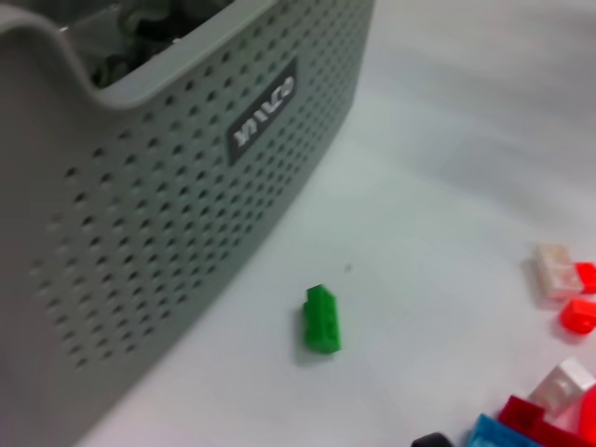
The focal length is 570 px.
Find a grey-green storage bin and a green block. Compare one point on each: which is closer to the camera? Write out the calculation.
Grey-green storage bin: pixel (145, 183), depth: about 18.8 cm
Green block: pixel (321, 323), depth: about 28.0 cm
Depths: 18.8 < 28.0
Closer: grey-green storage bin
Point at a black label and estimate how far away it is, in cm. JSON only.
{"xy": [267, 106], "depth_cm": 24.3}
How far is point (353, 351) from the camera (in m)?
0.286
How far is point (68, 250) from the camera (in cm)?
17.1
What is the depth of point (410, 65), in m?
0.456
